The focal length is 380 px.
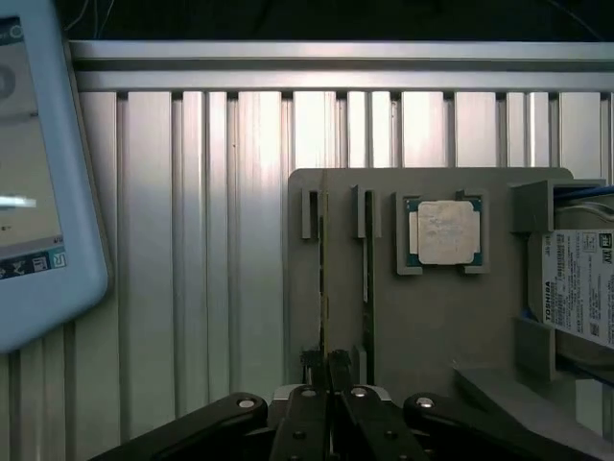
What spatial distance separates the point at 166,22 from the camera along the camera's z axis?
3.592 ft

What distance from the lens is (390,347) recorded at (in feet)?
0.876

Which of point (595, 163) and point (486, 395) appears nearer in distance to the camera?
point (486, 395)

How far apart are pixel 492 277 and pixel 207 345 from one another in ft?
0.692

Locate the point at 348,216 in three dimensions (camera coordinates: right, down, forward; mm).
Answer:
(30, -13, 268)

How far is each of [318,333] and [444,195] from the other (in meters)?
0.133

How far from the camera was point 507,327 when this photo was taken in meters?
0.270

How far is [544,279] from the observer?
245mm

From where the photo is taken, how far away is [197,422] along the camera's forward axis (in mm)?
89

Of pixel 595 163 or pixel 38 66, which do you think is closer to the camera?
pixel 38 66

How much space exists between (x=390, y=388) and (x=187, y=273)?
6.57 inches

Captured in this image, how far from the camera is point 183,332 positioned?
272mm

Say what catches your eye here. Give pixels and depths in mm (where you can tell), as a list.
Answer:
- hard drive (579, 287): 213 mm
- ram (321, 279)
- pale blue screen (37, 173): 238 mm
- square silver processor (447, 232): 256 mm

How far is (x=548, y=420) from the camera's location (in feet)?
0.615

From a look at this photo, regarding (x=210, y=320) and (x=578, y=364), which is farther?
(x=210, y=320)

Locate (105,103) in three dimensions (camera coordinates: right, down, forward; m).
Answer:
(-0.146, -0.096, 0.272)

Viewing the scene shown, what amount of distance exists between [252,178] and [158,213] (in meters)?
0.073

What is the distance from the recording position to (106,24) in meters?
1.101
